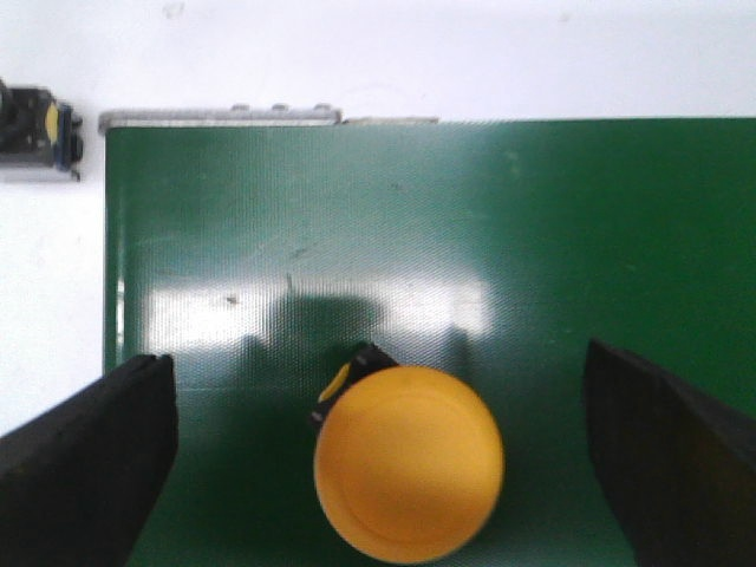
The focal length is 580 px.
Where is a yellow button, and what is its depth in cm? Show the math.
Pixel: (410, 449)
Endpoints: (314, 464), (503, 464)
Size in the image = 503 − 314 = 189 px
Actual size ≈ 3.8 cm
Depth = focal length × actual size / size in the image = 580 × 3.8 / 189 = 11.7 cm
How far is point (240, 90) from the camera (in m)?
0.26
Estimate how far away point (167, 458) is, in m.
0.10
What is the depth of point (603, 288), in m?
0.19
